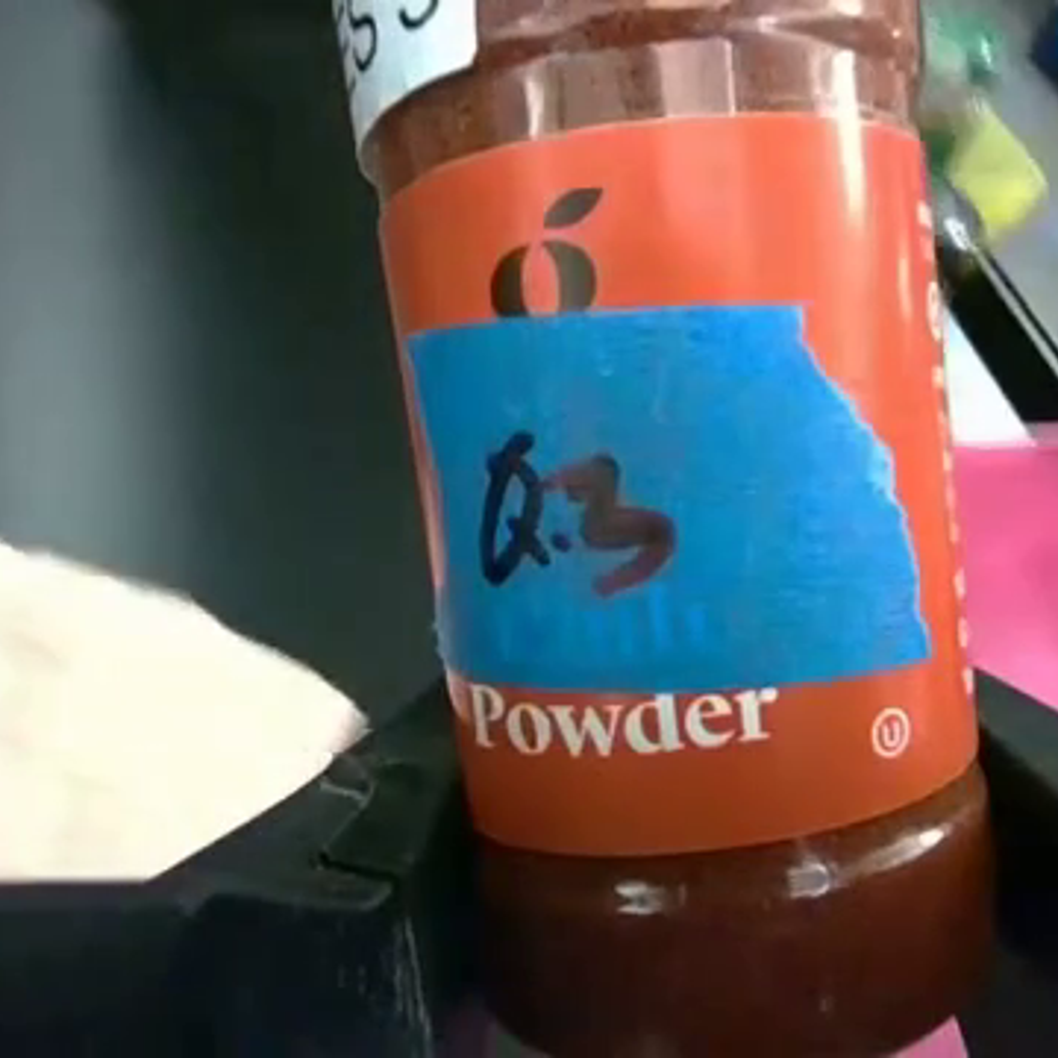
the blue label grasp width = 3.3 centimetres.
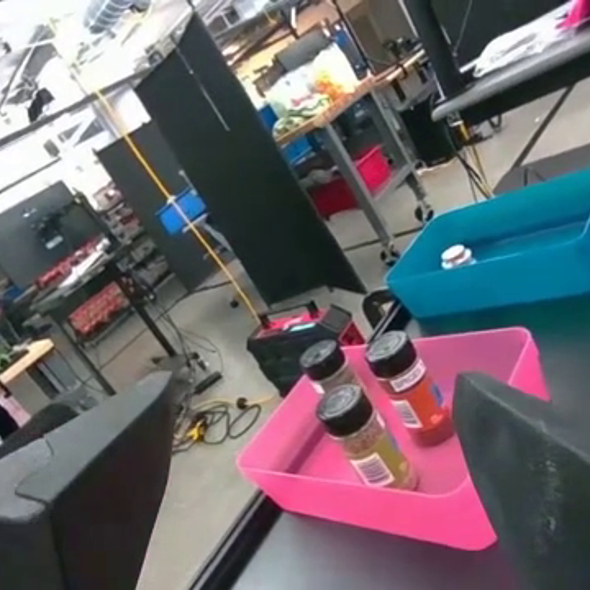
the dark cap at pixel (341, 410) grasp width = 4.3 centimetres.
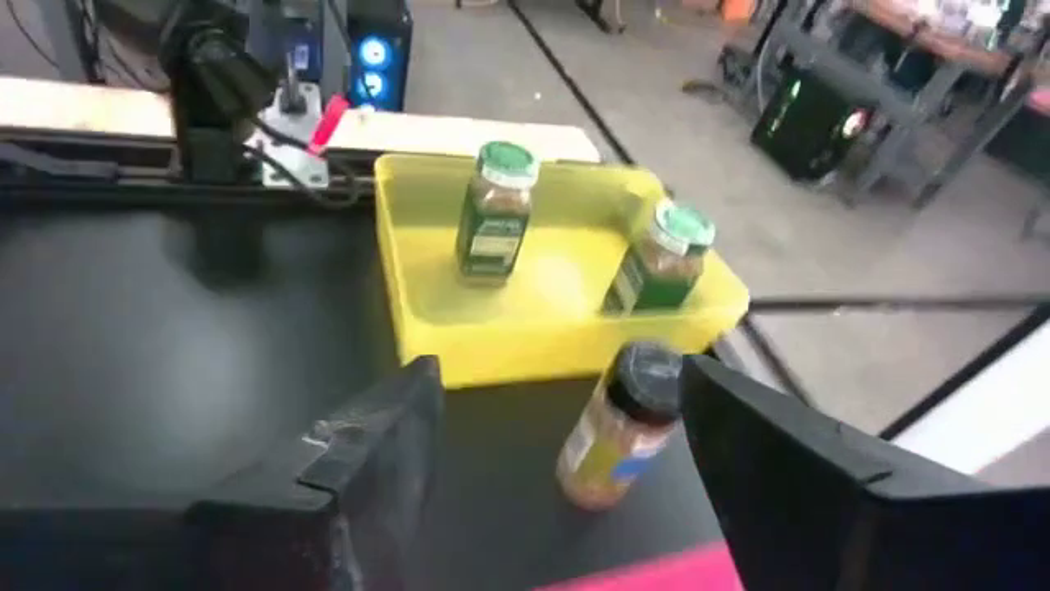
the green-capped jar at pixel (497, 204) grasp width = 4.6 centimetres.
